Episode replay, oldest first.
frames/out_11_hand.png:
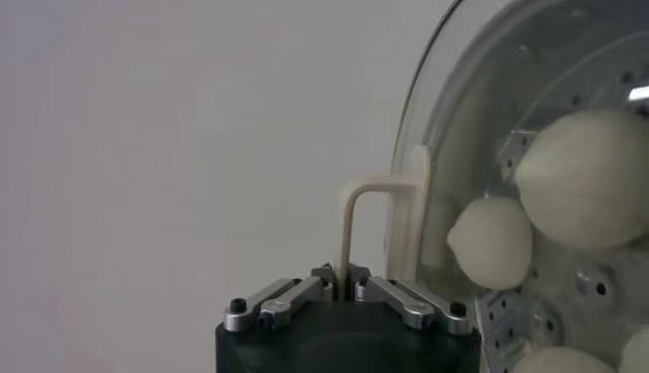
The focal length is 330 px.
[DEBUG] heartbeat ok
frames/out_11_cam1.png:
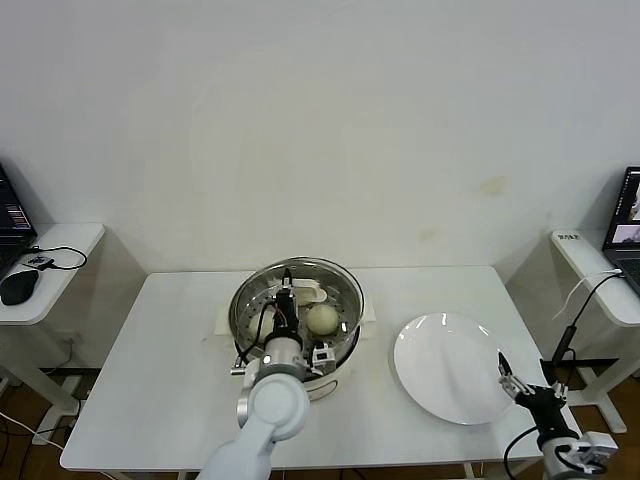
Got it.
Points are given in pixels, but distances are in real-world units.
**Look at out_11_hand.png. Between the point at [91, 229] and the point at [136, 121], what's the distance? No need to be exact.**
roughly 165 mm

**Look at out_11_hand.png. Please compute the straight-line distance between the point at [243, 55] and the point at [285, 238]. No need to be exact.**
roughly 259 mm

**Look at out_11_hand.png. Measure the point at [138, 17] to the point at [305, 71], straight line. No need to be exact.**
roughly 231 mm

